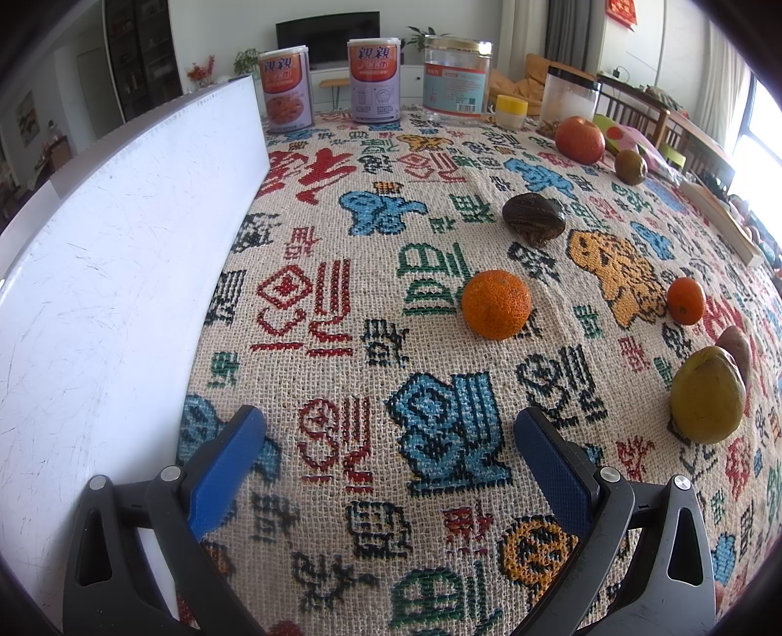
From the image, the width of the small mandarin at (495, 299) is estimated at 1.2 inches.
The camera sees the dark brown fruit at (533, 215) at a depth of 6.4 inches.
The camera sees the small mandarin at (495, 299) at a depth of 4.8 inches.
